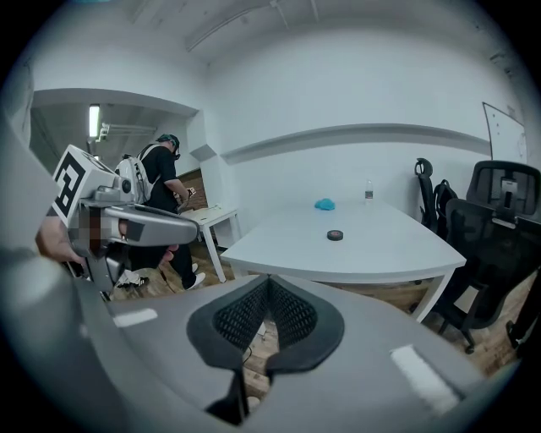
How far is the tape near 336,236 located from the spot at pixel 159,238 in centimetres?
58.1 centimetres
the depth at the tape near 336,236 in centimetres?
52.1 centimetres
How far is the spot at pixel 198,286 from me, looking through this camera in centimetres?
126.1 centimetres
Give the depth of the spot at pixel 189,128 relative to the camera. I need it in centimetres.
139.1 centimetres
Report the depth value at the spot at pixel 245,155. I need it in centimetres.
152.4 centimetres
